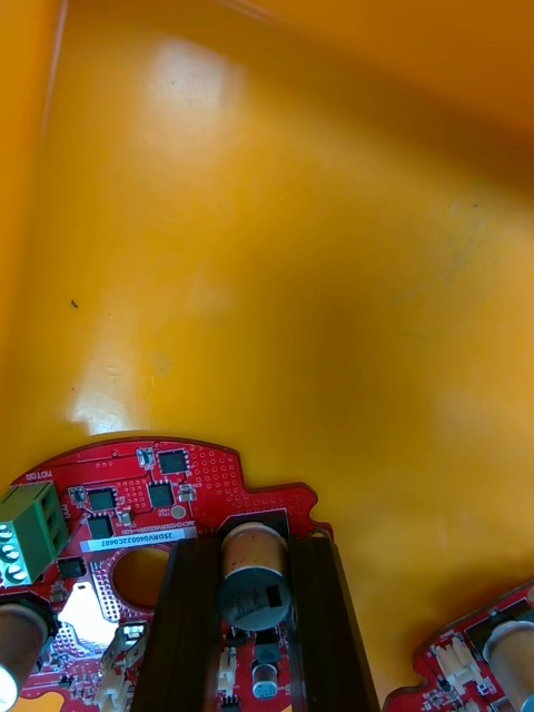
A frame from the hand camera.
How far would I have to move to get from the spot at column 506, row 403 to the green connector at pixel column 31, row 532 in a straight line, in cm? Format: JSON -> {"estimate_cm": 10.6}
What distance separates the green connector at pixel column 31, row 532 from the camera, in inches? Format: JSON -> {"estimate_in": 3.7}
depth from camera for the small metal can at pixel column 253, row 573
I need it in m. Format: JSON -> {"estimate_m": 0.088}
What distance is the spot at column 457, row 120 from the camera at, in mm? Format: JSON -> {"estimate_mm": 74}
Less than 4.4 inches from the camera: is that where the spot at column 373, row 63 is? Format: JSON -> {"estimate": true}
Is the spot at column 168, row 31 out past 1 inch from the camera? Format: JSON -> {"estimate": true}
